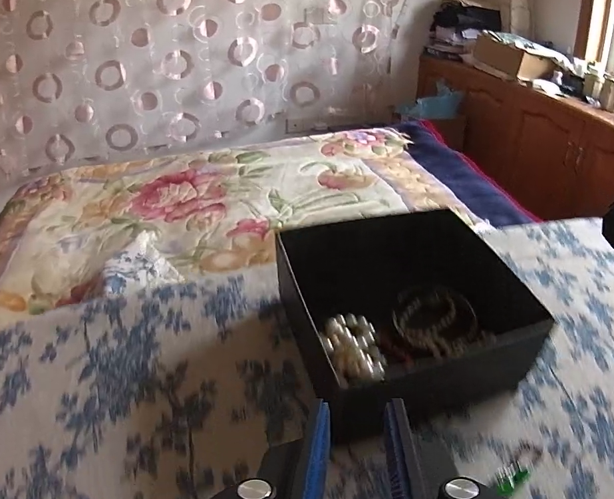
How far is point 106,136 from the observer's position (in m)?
1.815

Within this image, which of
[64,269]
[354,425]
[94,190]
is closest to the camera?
[354,425]

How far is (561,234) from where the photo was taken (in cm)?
36.7

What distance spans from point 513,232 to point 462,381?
233mm

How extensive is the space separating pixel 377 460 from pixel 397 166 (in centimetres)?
113.1

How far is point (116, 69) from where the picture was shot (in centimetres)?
166.2

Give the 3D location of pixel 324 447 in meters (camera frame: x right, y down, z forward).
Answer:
(0.003, 0.048, 0.092)

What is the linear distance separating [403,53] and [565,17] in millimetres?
900

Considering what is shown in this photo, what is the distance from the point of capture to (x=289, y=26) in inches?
71.52

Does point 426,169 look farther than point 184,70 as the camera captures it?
No

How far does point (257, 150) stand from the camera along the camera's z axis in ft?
4.263

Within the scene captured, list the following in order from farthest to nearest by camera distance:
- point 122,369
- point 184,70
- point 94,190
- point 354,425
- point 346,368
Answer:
1. point 184,70
2. point 94,190
3. point 122,369
4. point 346,368
5. point 354,425

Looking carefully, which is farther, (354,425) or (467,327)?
(467,327)

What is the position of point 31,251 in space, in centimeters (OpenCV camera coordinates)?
(-66.7, -2.3, 82.7)

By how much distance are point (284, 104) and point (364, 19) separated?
612mm

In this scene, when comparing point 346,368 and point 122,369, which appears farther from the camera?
point 122,369

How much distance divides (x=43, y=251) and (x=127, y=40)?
1258mm

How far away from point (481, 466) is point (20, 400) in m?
0.298

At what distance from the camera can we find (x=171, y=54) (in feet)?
5.646

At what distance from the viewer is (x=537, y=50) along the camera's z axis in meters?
1.422

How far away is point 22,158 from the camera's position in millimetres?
1683

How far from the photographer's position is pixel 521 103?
147.1 cm

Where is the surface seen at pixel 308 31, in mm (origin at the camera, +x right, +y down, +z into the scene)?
(-24, -1098, 1850)
